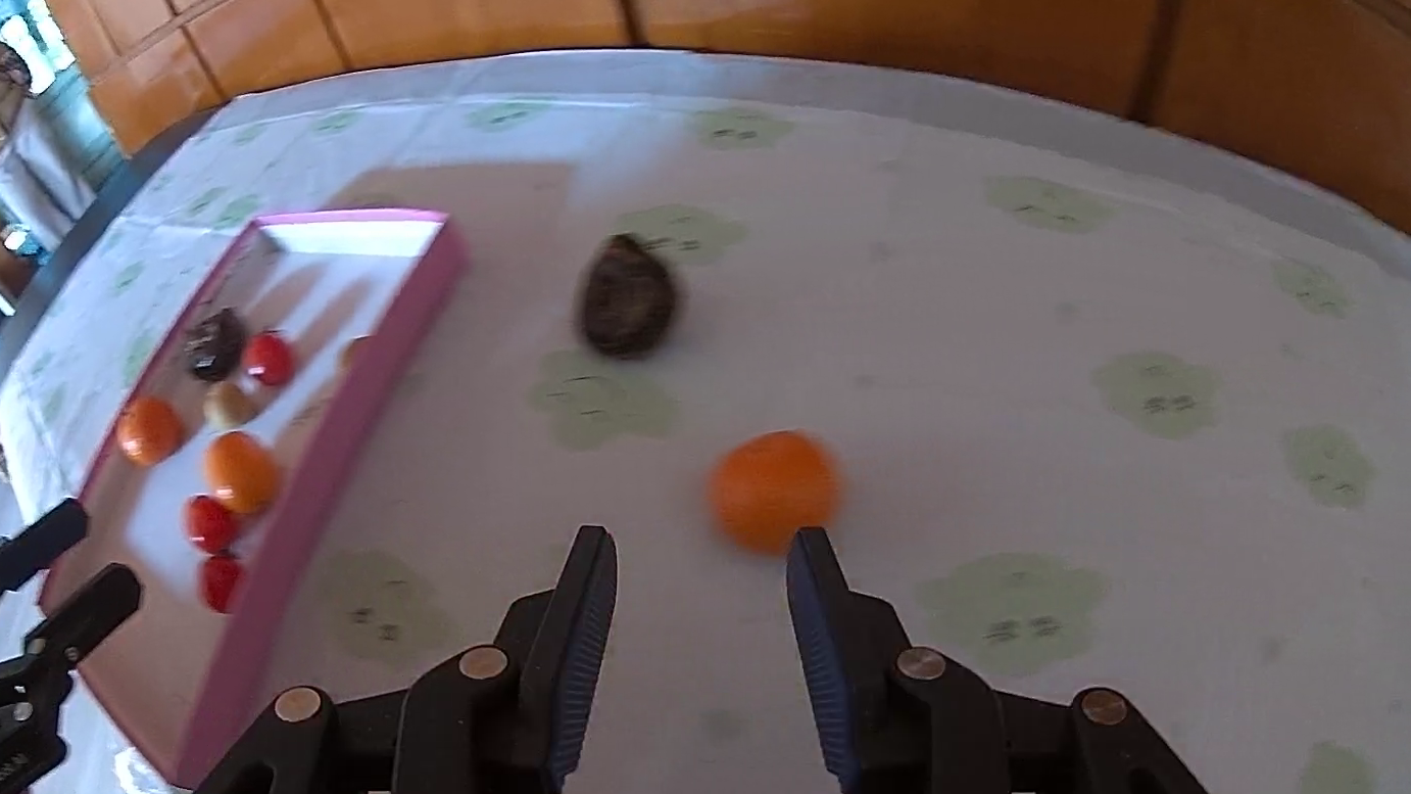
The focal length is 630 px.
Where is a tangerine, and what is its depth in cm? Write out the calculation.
Pixel: (773, 485)
Opposite edges: (721, 525), (831, 453)
Apparent size = sqrt((831 - 721)^2 + (525 - 453)^2) = 131 px
True size: about 4.2 cm
Distance = focal length * true size / apparent size = 630 * 4.2 / 131 = 20.2 cm
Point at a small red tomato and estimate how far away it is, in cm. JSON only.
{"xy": [211, 527], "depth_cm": 21.5}
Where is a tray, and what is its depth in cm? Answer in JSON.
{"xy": [331, 278], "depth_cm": 32.6}
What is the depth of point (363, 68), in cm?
57.4
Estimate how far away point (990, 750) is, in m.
0.058
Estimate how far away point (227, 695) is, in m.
0.172
